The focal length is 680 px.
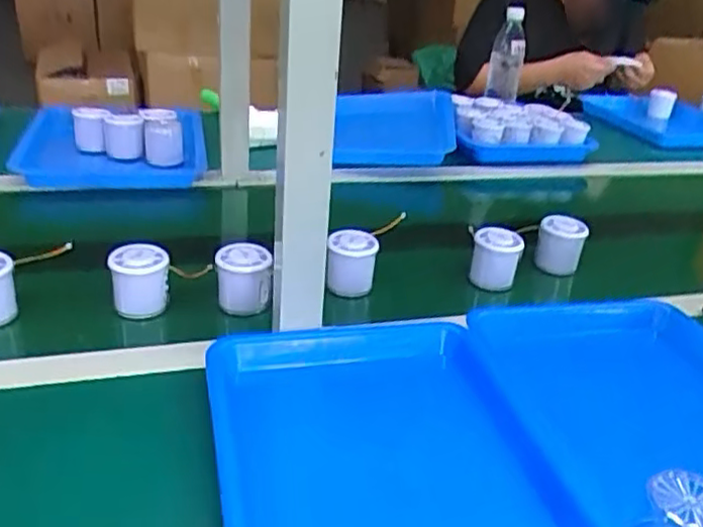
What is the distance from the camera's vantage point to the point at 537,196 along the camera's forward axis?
131.0cm

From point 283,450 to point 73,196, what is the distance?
0.544m

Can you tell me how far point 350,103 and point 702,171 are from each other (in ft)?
2.455

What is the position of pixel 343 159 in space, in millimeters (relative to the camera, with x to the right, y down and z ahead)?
(-13, -178, 1158)

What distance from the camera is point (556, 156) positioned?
132.6 centimetres

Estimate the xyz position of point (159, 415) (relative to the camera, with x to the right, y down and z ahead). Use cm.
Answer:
(-16.0, 12.6, 56.6)

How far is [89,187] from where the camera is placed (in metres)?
1.035

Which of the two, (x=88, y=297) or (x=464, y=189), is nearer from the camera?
(x=88, y=297)

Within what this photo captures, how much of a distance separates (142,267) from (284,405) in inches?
7.81

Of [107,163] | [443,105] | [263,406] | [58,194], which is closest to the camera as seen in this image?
[263,406]

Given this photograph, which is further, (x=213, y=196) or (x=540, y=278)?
(x=213, y=196)

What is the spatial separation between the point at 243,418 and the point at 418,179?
2.231 feet

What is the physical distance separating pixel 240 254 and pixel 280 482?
0.238 meters

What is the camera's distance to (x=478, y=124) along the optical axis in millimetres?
1308

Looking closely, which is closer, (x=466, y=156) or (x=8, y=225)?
(x=8, y=225)

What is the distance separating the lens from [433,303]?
86.6cm

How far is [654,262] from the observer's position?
5.115 ft

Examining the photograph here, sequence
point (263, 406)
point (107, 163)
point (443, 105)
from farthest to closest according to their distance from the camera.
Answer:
point (443, 105)
point (107, 163)
point (263, 406)

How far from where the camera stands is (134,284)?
0.684 metres

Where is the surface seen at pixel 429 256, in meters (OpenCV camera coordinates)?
(0.104, -0.009, 0.910)

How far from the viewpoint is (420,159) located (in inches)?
48.23

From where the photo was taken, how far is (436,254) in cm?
91.7

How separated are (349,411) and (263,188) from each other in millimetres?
490
